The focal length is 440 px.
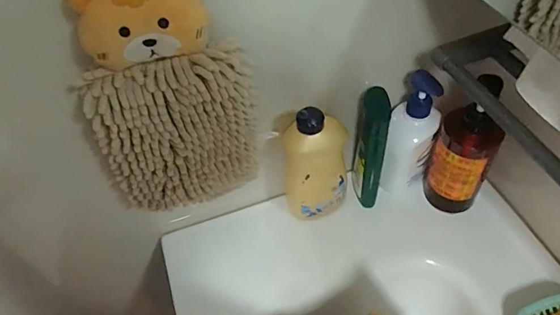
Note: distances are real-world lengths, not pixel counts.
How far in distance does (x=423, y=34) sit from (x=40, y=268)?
0.575m

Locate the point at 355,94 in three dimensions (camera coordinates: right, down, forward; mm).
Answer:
(99, -83, 573)

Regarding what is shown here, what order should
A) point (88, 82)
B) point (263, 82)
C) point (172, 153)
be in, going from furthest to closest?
point (263, 82), point (172, 153), point (88, 82)

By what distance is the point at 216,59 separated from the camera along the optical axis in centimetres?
40.2

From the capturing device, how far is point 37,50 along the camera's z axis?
1.232 feet

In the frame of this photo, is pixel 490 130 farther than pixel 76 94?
Yes

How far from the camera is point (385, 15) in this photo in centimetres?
50.4

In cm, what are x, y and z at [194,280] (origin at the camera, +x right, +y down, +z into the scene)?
(-11.7, 16.8, 59.8)

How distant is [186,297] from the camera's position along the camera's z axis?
586 mm

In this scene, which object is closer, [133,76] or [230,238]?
[133,76]

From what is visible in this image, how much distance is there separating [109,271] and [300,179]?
0.301 m

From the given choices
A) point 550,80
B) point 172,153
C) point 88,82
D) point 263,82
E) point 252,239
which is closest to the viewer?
point 550,80

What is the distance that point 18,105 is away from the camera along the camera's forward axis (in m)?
0.411

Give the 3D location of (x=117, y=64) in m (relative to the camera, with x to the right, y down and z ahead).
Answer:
(-0.141, -0.080, 0.378)

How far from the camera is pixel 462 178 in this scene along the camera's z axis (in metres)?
0.564

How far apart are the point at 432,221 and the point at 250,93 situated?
14.41 inches

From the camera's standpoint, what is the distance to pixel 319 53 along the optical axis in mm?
513

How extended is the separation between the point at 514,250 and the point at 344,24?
1.338 ft

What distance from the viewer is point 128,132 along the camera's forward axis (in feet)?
1.379

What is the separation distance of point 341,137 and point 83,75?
0.982 ft

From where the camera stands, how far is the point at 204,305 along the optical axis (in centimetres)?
57.7

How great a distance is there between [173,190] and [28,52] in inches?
7.86

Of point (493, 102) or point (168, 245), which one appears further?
point (168, 245)
